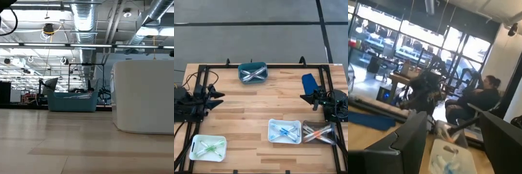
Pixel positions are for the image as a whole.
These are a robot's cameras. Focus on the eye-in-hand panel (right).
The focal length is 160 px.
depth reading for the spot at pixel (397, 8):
13.8 ft.
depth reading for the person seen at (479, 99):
7.7 ft.
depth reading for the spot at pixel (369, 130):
2.0 ft.
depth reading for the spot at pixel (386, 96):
8.3 ft.
